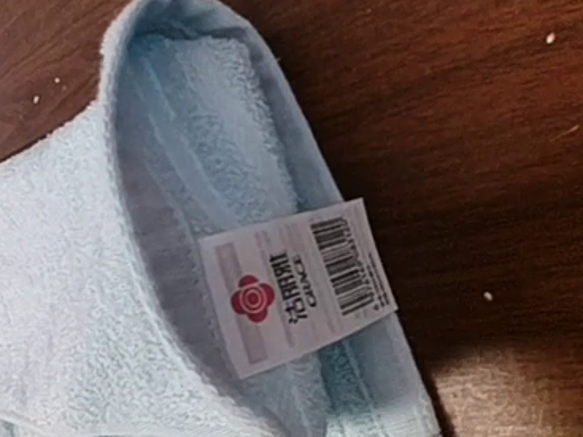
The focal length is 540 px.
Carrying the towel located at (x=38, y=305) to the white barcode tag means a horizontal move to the right in the frame.
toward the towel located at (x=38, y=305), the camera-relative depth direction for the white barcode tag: farther
